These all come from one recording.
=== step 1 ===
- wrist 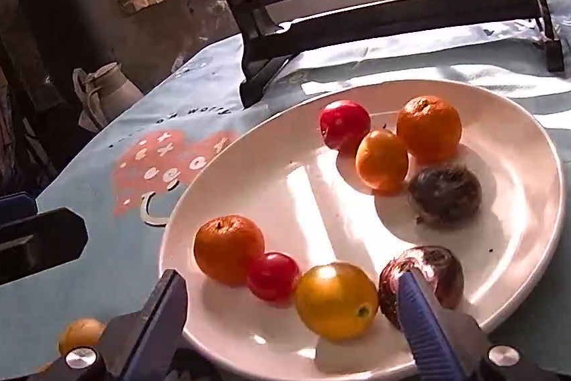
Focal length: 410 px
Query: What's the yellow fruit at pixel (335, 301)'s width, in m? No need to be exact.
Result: 0.04 metres.
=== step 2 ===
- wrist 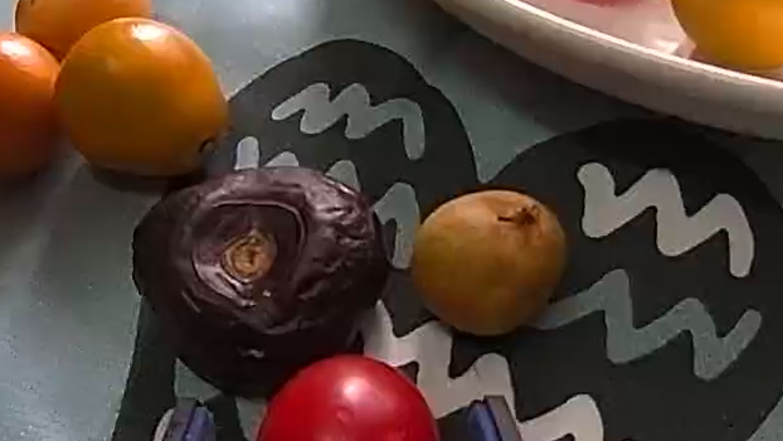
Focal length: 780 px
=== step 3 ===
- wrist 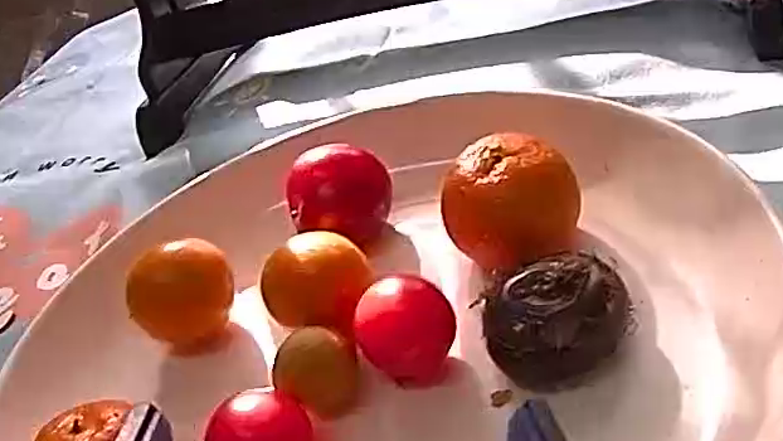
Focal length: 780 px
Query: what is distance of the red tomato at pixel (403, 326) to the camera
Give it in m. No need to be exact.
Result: 0.22 metres.
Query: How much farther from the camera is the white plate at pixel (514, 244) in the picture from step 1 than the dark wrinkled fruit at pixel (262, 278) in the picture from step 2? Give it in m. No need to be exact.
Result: 0.05 metres.
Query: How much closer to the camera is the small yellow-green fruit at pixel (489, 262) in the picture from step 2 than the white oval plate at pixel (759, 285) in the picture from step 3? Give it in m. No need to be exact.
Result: 0.05 metres.
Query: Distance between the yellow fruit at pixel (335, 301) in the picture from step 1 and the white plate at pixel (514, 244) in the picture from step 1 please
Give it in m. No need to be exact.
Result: 0.10 metres.
